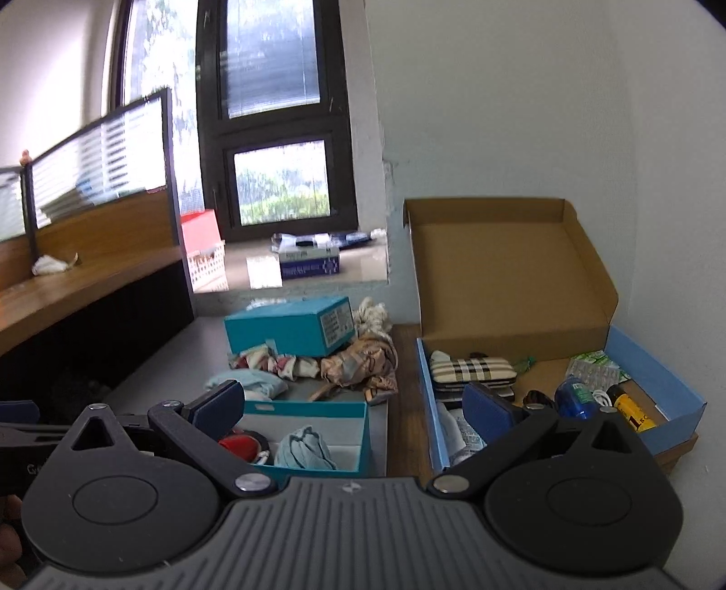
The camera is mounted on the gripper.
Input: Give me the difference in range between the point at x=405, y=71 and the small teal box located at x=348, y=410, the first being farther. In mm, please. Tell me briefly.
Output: About 223 millimetres.
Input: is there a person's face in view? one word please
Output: no
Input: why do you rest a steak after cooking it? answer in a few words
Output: so it keeps its juices
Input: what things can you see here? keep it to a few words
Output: window, open boxes, crumpled cloths, wooden desk, gripper
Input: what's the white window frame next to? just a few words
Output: the frame's dark, not white; it's by a pale wall
